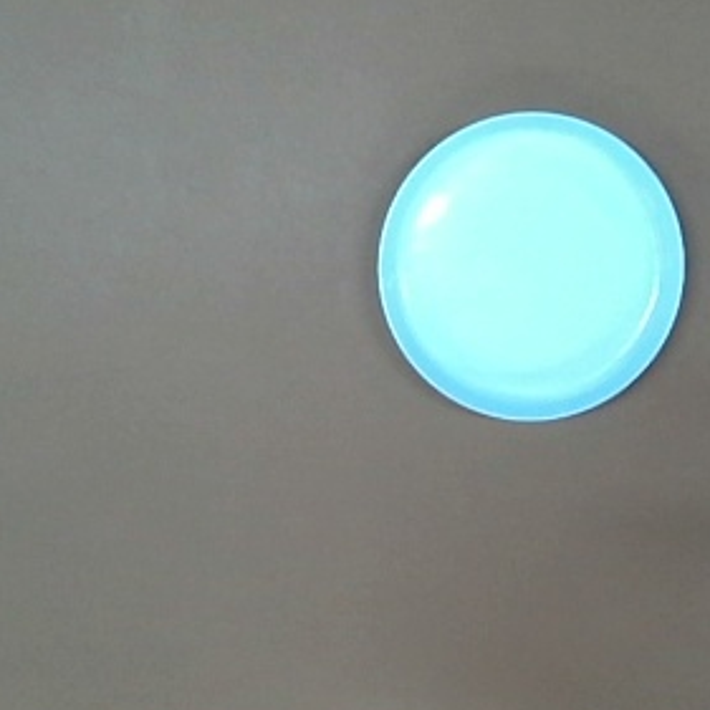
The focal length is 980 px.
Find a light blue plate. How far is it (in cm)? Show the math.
Position in the image: (531, 266)
Edge pixels: (531, 114), (531, 420)
Span in pixels = 420 - 114 = 306 px
Physical span: about 18.5 cm
Distance = focal length * physical span / span in pixels = 980 * 18.5 / 306 = 59.2 cm
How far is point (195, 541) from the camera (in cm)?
65.6
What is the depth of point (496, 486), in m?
0.640
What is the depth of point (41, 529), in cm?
65.9
